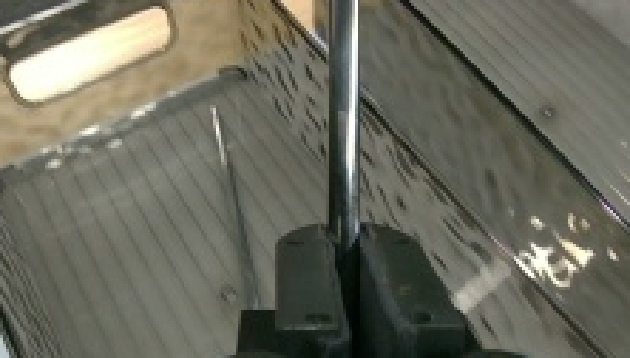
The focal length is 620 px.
Seen from the camera, the spot at pixel (515, 49) lies at a depth of 368 millimeters.
From the look of it, the spot at pixel (163, 214) is 301 millimeters from the camera.
The straight-line distance between the spot at pixel (515, 49) and the spot at pixel (157, 225) is 227 millimeters.
The spot at pixel (157, 225) is at a depth of 296 millimeters.
Relative to the camera, the spot at pixel (245, 305) sits at a depth of 270 millimeters.
In the comparison between the spot at pixel (398, 171) and the spot at pixel (157, 106), the closer to the camera is the spot at pixel (398, 171).
Straight-line distance, the spot at pixel (398, 171) to the spot at pixel (157, 106): 160 millimeters.
The spot at pixel (222, 188) has a depth from the camera of 309 millimeters.
